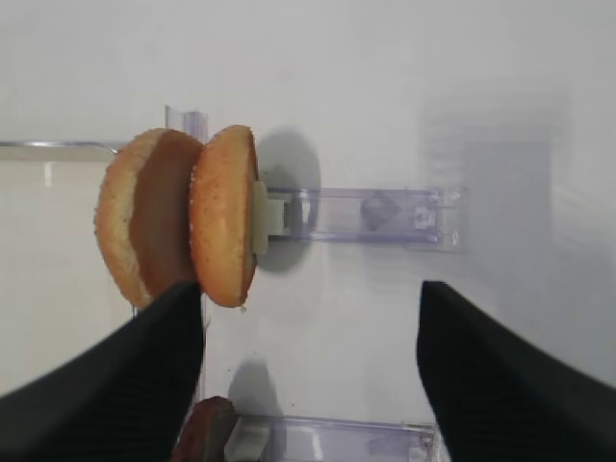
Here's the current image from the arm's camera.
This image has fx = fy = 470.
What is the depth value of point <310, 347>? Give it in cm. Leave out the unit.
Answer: 30.2
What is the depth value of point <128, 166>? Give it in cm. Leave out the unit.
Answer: 20.5
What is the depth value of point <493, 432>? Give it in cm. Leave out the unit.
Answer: 7.9
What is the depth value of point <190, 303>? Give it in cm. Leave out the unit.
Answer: 10.9
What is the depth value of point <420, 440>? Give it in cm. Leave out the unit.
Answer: 29.7
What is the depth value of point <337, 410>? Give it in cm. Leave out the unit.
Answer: 30.2
